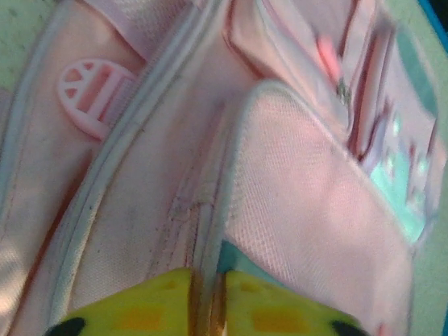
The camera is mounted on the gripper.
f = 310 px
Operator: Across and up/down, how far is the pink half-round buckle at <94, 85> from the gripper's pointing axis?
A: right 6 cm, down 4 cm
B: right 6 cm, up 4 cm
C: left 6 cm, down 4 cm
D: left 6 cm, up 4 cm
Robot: D
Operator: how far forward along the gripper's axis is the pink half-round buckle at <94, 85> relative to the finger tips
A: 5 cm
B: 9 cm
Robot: B
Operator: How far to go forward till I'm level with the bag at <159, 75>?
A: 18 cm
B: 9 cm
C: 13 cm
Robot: B
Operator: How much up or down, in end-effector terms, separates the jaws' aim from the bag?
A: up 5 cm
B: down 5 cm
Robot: A
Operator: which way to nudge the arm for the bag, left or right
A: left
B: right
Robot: A
